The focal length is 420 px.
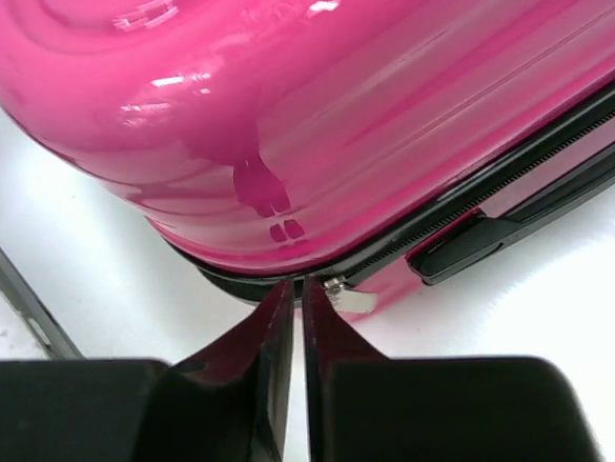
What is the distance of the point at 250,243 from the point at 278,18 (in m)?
0.08

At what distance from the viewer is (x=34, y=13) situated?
11.4 centimetres

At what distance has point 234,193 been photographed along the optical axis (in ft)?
0.40

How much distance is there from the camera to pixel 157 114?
9.8cm

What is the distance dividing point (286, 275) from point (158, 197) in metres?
0.07

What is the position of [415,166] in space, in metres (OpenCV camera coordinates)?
(0.038, -0.022, 0.144)

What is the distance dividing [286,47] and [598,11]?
0.10 metres

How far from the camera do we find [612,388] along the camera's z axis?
0.22 m

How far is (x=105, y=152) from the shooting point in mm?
105

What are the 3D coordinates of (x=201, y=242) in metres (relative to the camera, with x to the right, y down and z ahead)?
(-0.039, 0.004, 0.155)

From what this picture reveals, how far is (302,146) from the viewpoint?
11.3 centimetres

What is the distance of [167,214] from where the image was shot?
0.13 metres

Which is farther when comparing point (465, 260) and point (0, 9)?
point (465, 260)

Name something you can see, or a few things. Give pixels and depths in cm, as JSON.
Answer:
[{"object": "luggage", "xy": [290, 103], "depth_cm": 10.2}, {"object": "black handle", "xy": [469, 245], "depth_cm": 20.3}]

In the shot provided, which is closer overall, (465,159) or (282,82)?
(282,82)

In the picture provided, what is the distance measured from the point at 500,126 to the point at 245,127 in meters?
0.09

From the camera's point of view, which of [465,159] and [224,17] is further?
[465,159]

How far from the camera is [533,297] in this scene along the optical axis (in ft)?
0.84
